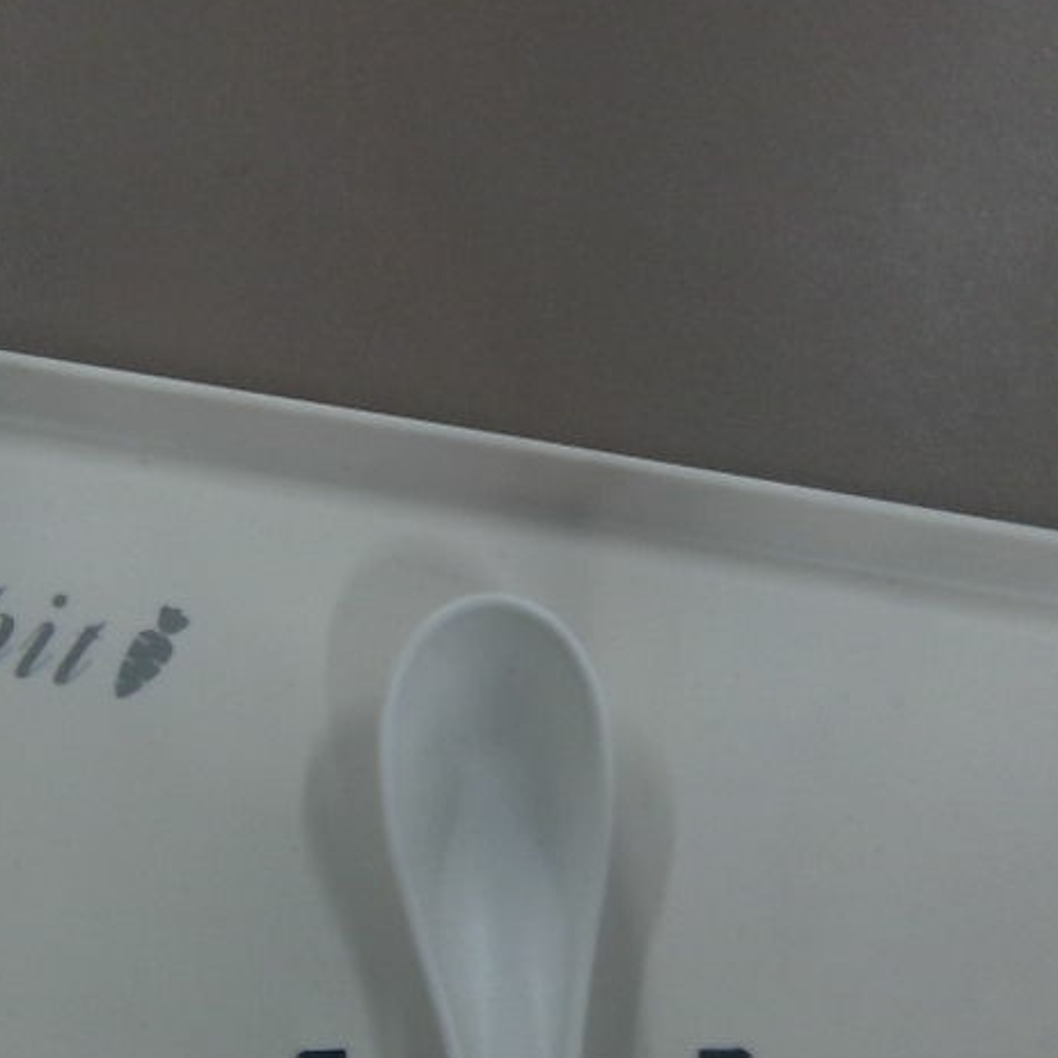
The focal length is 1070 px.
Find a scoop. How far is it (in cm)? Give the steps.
Location: (495, 745)
Edges: (388, 833), (608, 833)
Size in the image = 608 - 388 = 220 px
True size ≈ 3.4 cm
Depth = focal length · true size / size in the image = 1070 · 3.4 / 220 = 16.5 cm
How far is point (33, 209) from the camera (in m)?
0.208
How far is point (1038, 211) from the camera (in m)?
0.218
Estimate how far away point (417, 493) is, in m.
0.192
